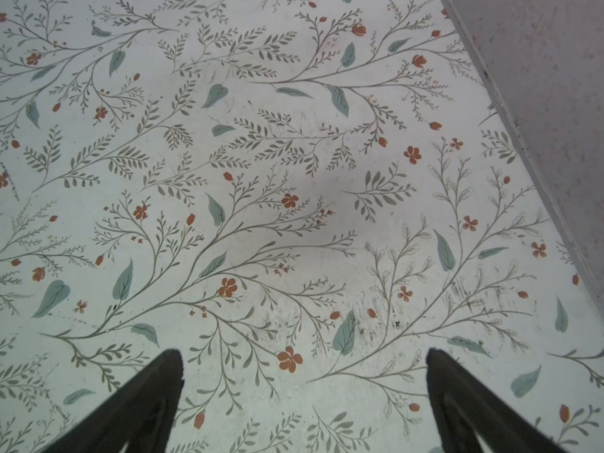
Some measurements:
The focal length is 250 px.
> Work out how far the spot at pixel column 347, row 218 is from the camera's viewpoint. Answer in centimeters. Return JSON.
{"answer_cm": 23.3}
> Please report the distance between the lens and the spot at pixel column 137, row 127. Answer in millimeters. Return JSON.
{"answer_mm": 253}
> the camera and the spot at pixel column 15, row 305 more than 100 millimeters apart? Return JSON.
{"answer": true}
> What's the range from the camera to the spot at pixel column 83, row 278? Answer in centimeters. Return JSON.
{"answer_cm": 22.4}
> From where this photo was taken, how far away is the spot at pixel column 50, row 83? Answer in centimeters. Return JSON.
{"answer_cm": 26.4}
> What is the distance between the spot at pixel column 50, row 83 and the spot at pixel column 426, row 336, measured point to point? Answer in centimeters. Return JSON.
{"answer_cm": 43.3}
